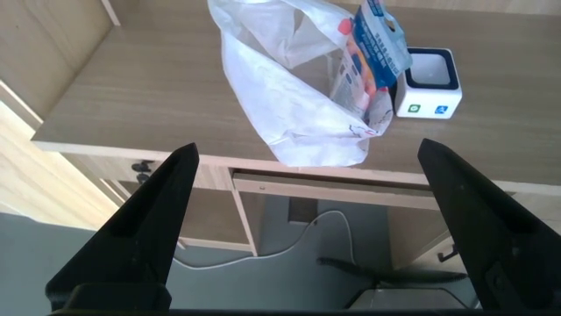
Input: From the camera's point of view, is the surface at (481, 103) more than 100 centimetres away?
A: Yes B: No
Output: B
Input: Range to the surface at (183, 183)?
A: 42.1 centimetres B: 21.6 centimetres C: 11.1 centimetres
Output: C
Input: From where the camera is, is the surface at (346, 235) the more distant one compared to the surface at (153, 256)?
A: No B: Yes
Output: B
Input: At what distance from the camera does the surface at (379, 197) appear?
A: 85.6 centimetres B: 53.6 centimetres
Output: B
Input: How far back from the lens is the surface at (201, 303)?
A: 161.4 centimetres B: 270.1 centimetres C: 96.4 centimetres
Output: C
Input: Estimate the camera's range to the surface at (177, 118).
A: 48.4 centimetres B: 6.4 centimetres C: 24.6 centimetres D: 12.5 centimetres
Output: A
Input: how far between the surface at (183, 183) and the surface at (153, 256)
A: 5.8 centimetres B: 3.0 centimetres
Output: B
